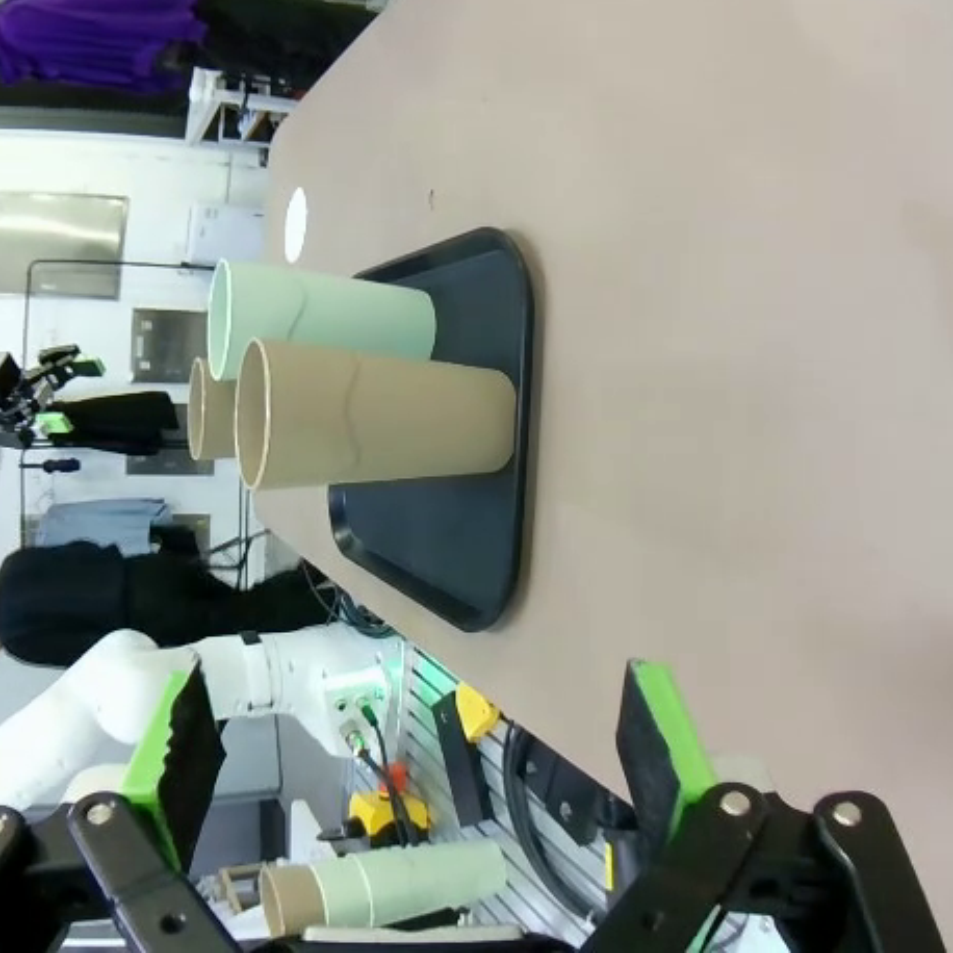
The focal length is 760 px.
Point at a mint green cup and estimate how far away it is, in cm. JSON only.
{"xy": [261, 302], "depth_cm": 48.5}
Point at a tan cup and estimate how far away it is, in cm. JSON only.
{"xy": [325, 413], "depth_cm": 39.1}
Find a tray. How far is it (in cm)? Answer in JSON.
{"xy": [442, 537], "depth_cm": 54.4}
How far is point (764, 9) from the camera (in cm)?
26.1
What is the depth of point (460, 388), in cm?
43.8
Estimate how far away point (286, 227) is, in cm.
95.7
